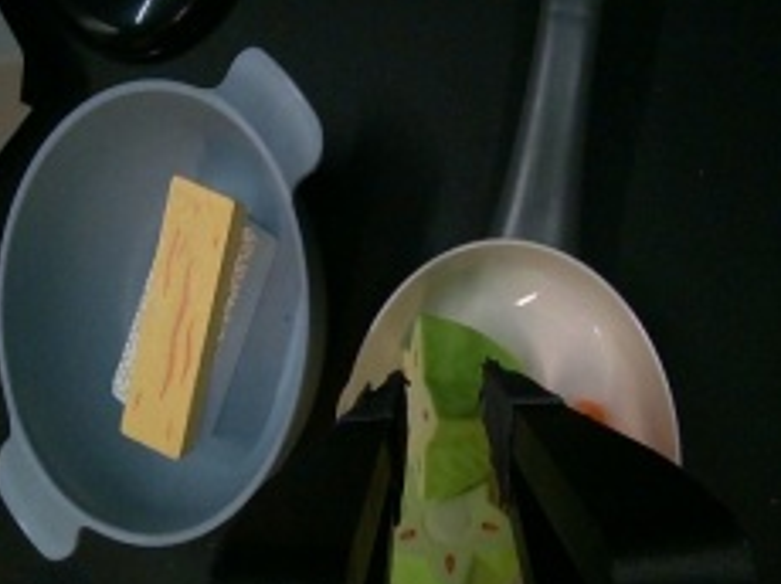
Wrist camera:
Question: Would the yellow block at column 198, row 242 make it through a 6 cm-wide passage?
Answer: yes

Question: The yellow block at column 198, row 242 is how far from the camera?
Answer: Looks like 0.181 m.

